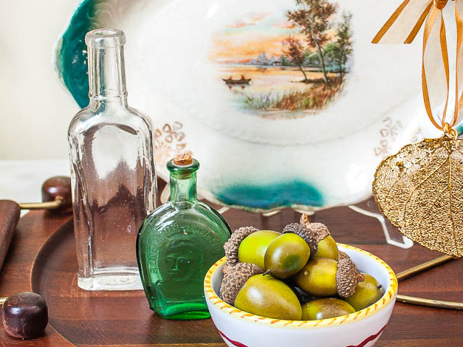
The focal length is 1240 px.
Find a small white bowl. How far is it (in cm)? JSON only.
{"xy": [303, 337], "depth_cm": 62.7}
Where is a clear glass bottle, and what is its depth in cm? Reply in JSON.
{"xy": [108, 172], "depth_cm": 75.9}
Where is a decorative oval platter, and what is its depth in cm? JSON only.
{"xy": [275, 49], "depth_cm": 82.1}
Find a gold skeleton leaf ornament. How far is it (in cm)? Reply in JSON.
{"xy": [445, 165], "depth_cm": 73.6}
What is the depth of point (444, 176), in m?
0.74
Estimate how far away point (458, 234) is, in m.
0.75
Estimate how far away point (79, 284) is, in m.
0.77
